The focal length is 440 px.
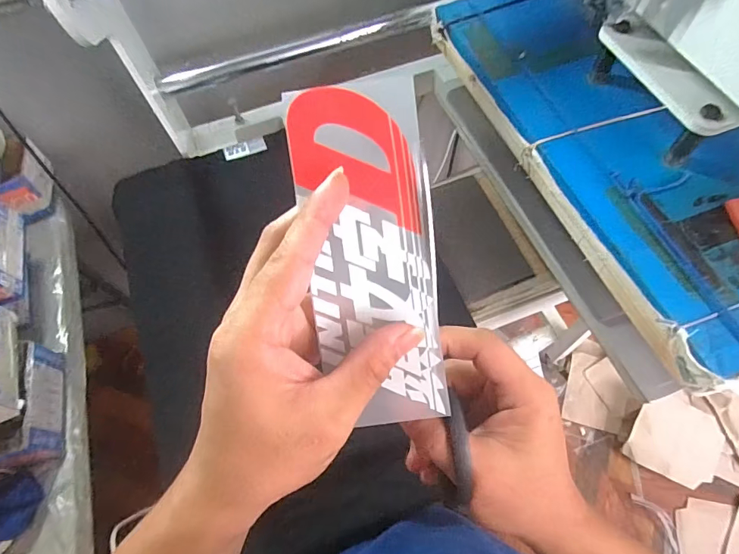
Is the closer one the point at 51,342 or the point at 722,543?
the point at 51,342

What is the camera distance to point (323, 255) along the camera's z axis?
0.206 meters

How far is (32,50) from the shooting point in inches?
32.54

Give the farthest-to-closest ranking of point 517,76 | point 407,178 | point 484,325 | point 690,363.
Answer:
point 484,325
point 517,76
point 690,363
point 407,178

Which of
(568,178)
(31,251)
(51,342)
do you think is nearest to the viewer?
(568,178)

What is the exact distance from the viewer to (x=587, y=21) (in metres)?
0.616

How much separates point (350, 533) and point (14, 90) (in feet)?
3.125

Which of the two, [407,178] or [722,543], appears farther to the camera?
[722,543]

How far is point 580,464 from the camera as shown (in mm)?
1299

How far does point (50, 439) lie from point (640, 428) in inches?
56.33

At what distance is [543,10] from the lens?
63.5 cm

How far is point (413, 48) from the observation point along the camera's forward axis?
1.042m

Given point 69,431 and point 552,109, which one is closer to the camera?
point 552,109

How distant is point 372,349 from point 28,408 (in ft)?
2.070

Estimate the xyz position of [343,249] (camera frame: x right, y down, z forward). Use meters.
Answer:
(-0.012, -0.013, 0.207)

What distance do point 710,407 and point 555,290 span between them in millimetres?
1083

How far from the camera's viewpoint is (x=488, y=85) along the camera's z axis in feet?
1.936

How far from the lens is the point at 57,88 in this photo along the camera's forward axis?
2.950ft

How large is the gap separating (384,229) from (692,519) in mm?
1526

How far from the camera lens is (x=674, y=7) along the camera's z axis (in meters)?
0.439

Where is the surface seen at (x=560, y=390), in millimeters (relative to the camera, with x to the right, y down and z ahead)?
(616, 367, 1378)

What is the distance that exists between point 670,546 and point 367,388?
146.1cm

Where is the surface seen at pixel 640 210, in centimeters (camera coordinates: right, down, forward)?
(29.3, -7.1, 46.4)
